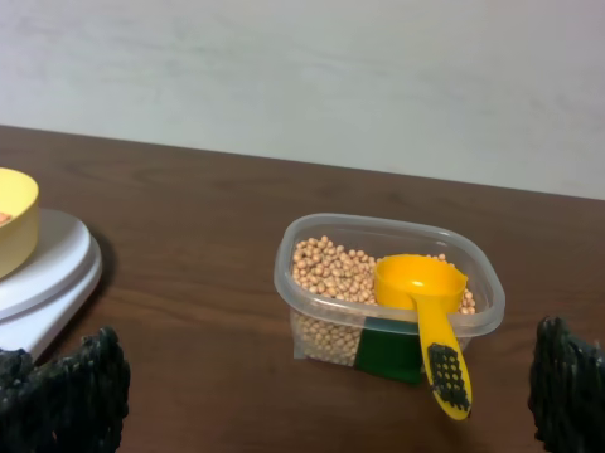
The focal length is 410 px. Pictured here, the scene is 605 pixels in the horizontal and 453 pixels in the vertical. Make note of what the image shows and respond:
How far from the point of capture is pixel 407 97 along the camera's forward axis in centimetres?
56.4

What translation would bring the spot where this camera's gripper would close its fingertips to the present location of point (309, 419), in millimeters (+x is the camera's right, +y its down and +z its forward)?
(1, 90, 167)

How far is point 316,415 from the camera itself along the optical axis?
0.265 meters

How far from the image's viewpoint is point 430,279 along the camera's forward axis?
295mm

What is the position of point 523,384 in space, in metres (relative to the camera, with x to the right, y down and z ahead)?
(0.165, 0.118, 0.297)

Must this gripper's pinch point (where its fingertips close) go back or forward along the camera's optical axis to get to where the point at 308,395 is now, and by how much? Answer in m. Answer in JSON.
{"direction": "forward", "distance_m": 0.182}

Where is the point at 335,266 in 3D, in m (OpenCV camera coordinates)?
(0.026, 0.030, 0.313)

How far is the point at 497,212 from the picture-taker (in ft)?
1.763

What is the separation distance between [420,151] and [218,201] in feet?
1.018

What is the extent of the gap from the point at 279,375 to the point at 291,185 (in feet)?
0.992

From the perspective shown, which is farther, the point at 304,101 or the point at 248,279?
the point at 304,101

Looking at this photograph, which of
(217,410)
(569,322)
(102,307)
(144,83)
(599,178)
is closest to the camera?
(217,410)

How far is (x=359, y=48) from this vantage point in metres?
0.535

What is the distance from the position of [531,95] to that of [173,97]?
0.501 m

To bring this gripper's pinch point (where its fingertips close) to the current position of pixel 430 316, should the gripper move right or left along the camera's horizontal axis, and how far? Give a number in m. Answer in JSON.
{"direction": "right", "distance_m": 0.072}

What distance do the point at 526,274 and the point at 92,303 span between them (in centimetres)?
41.3

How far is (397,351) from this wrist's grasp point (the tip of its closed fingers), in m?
0.193

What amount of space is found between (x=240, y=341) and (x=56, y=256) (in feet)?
0.509

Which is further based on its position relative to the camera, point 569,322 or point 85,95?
point 85,95

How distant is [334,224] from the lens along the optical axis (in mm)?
342

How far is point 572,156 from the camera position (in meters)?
0.597

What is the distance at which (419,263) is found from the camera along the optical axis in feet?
0.998

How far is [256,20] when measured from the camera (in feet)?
1.715

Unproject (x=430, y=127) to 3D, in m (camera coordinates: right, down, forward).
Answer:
(0.187, -0.144, 0.586)

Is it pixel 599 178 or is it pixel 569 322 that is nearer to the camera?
pixel 569 322

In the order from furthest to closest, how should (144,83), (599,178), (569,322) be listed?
1. (599,178)
2. (144,83)
3. (569,322)

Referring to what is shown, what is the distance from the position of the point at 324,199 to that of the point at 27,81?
446mm
